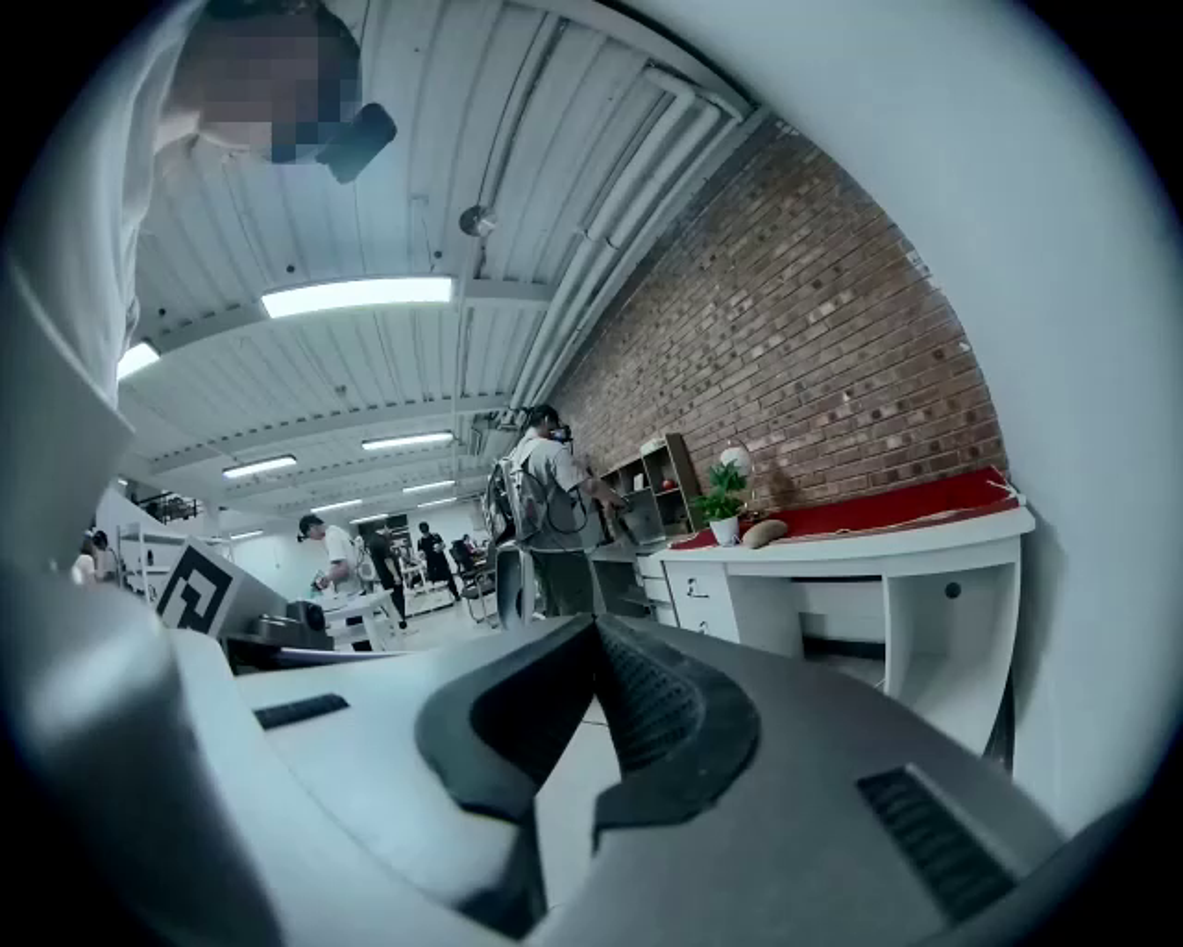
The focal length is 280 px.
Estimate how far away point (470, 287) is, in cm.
180.4
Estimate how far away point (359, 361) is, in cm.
217.7
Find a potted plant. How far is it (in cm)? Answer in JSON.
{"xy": [721, 507], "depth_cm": 93.5}
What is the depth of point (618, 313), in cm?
200.3
